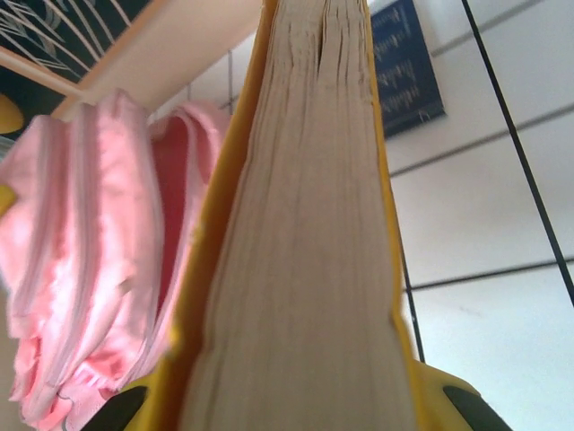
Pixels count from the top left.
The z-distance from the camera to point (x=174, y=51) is 56.2 cm.
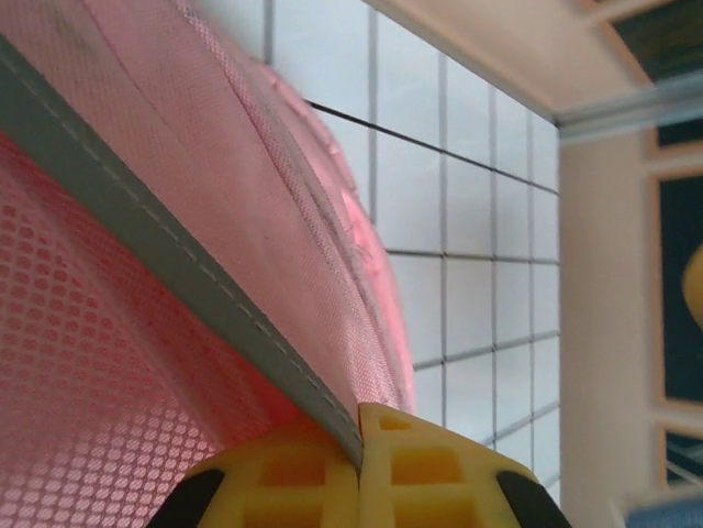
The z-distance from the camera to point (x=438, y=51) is 41.5 cm.
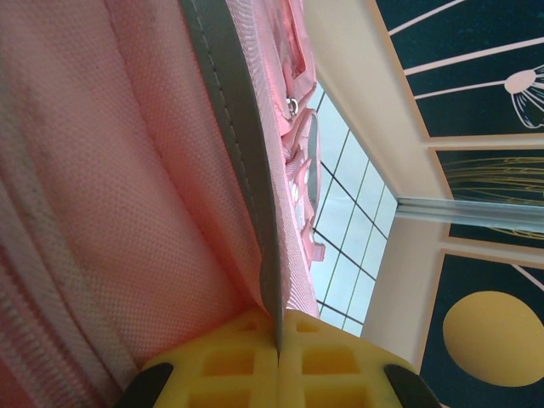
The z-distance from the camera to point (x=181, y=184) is 8.0 cm.
